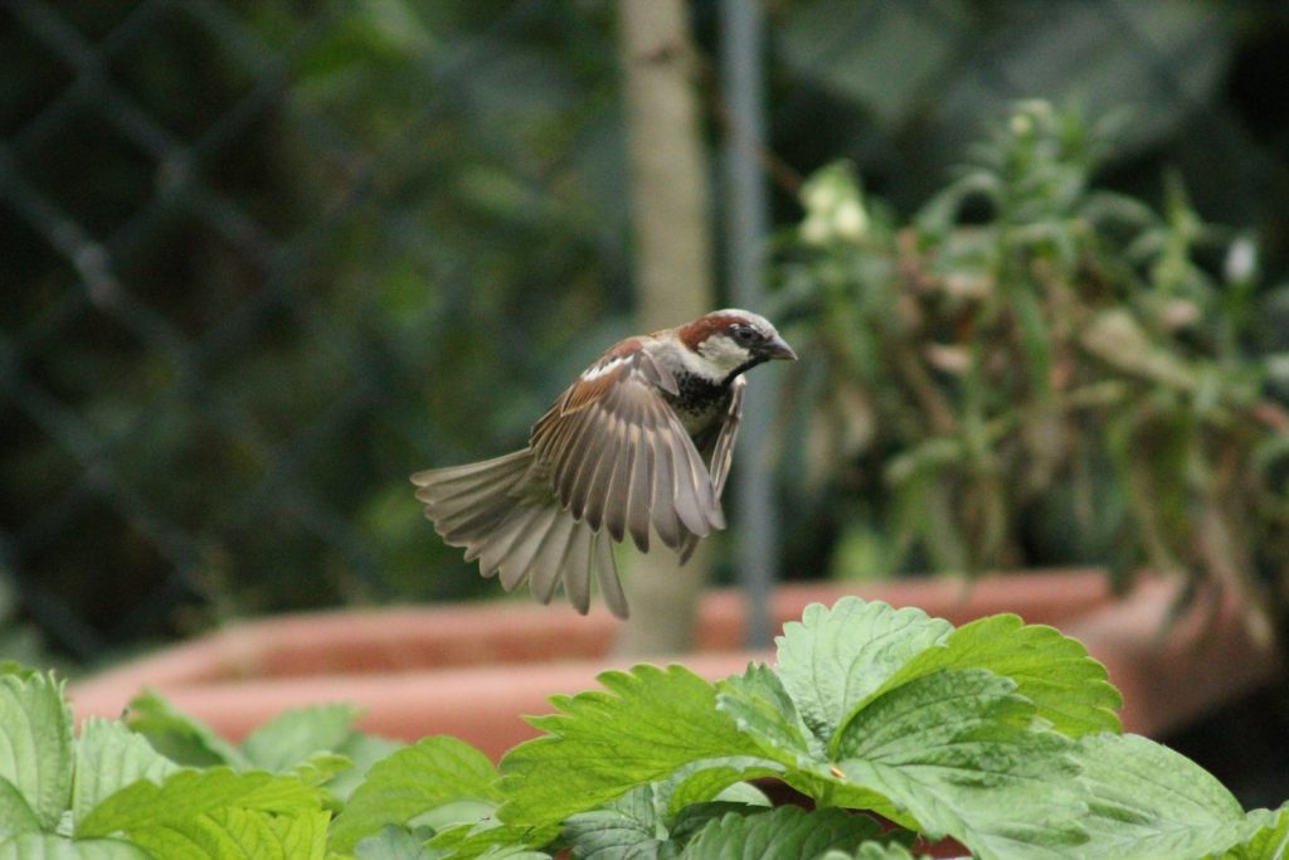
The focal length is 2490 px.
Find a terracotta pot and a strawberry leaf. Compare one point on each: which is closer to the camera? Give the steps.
Terracotta pot: pixel (568, 651), depth ≈ 143.5 cm
Strawberry leaf: pixel (618, 743), depth ≈ 68.8 cm
Comparison: 68.8 < 143.5
Closer: strawberry leaf
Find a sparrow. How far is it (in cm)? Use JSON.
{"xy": [609, 463], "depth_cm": 88.7}
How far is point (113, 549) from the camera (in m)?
1.91
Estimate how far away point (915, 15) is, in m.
1.75
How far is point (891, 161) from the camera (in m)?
1.76
